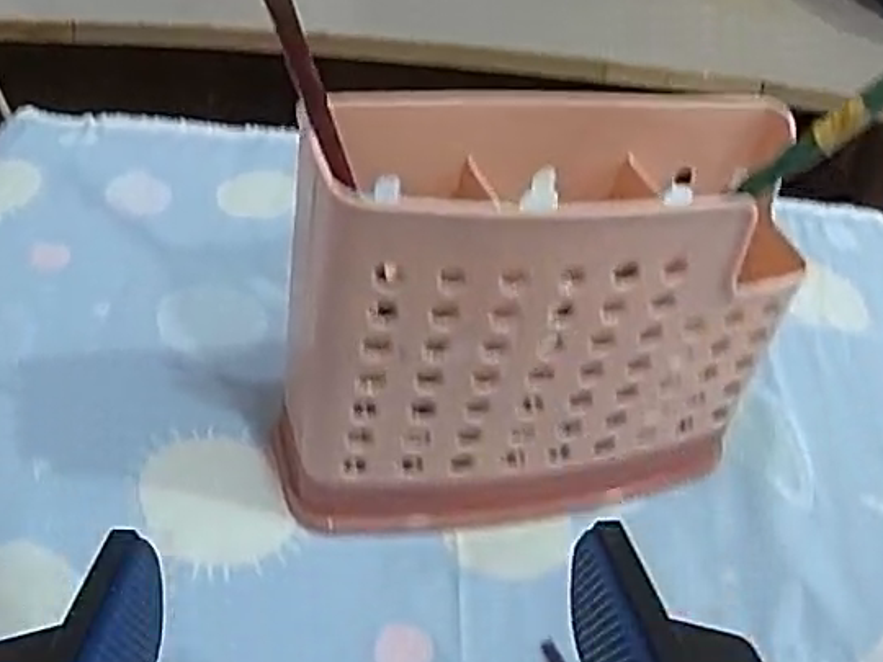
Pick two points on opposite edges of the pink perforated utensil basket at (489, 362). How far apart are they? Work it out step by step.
Physical size ≈ 15.8 cm
Opposite edges: (538, 93), (538, 515)
Size in pixels = 515 - 93 = 422 px
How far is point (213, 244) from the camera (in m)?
0.48
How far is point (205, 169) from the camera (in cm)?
53.5
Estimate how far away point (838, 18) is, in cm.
77.4
